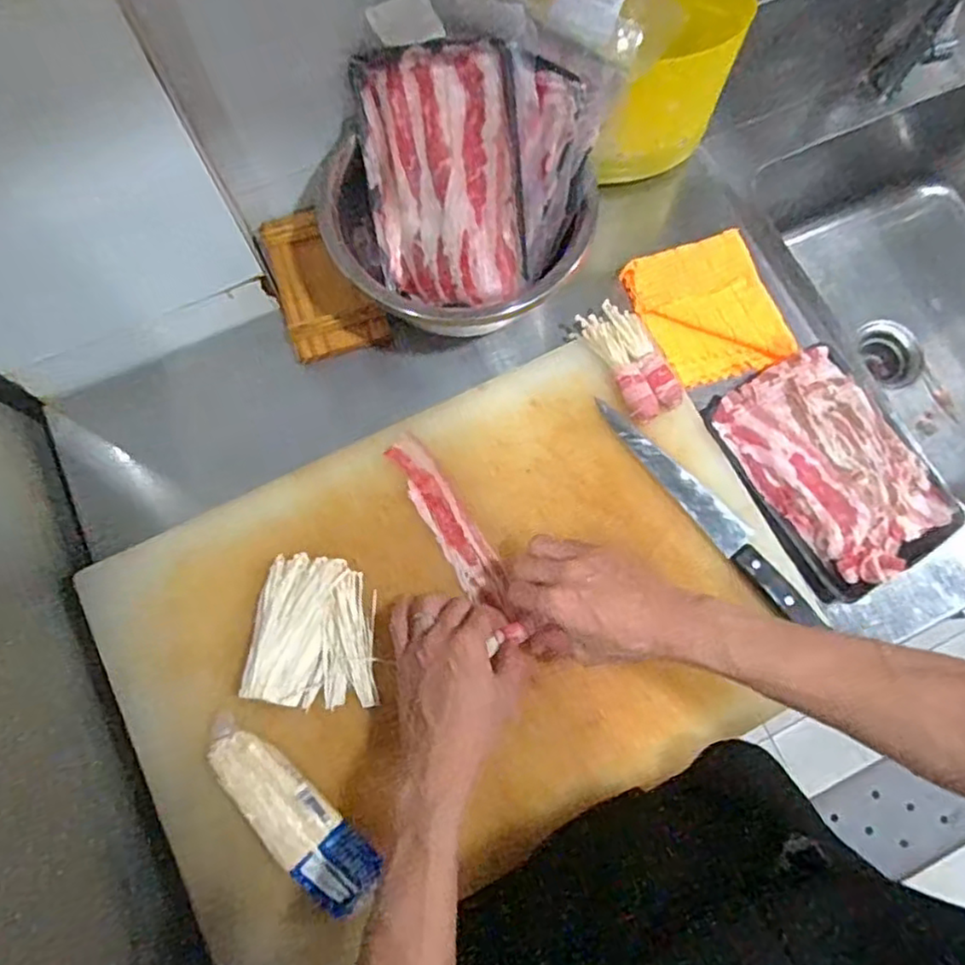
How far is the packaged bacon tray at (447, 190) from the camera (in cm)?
61.6
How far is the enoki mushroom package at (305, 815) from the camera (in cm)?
55.0
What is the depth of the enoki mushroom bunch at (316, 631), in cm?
58.2
